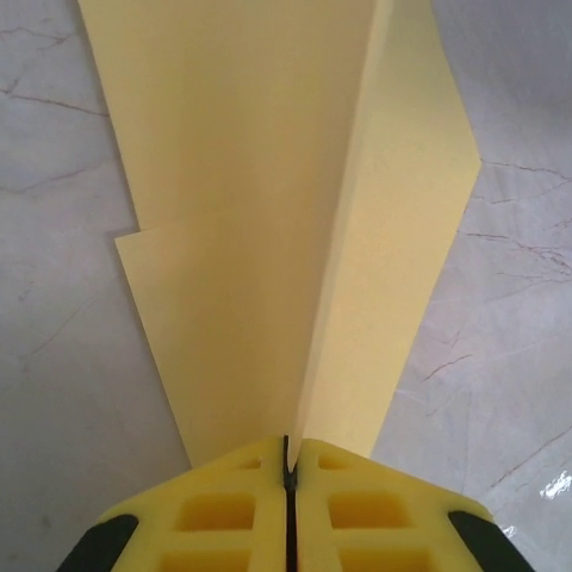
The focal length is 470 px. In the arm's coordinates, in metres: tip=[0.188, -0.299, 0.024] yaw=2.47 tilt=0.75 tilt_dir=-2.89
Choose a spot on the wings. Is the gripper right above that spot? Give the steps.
Wings: pixel (257, 201)
Going straight down, the gripper lands at: (271, 456)
Error right in the picture: about -0.004 m
Error up in the picture: about 0.055 m
Picture right, in the arm's axes = (cos(yaw), sin(yaw)) = (cos(2.47), sin(2.47)) = (-0.783, 0.622)
Picture up, in the arm's axes = (-sin(yaw), cos(yaw)) = (-0.622, -0.783)
Move = error right * picture right + error up * picture up = -0.004 * (-0.783, 0.622) + 0.055 * (-0.622, -0.783) = (-0.031, -0.046) m
New position = tip + move = (0.188, -0.299) + (-0.031, -0.046) = (0.157, -0.345) m
Length of the move = sqrt((-0.031)^2 + (-0.046)^2) = 0.055 m
Lined up (within 0.02 m)? 0.055 >= 0.02, so no
